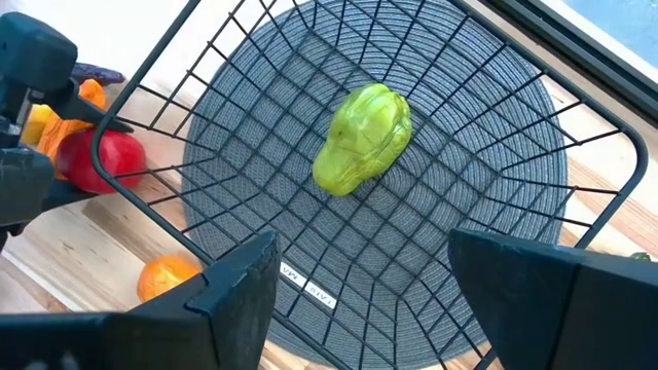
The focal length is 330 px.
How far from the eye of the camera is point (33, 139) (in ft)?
1.019

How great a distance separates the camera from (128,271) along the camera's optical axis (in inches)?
13.39

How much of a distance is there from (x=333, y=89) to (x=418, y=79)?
8.4 cm

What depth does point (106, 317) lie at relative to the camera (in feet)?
0.122

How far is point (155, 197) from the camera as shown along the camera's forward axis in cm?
33.9

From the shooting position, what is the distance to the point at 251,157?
333mm

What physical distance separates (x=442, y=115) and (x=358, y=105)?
0.104 m

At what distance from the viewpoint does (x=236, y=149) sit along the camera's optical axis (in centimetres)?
33.6

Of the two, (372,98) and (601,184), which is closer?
(372,98)

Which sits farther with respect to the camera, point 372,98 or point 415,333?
point 415,333

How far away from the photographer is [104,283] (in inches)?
13.42

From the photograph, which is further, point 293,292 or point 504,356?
point 293,292

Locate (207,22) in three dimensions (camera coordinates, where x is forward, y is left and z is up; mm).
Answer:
(337, 130, 167)

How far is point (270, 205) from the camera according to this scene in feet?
1.095

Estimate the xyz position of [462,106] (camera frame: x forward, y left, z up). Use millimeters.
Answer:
(328, -126, 79)

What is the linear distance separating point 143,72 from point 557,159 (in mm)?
359

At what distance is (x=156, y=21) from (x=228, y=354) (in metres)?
0.377

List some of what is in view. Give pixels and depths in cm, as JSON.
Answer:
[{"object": "green pepper", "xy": [362, 139], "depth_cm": 26.9}]
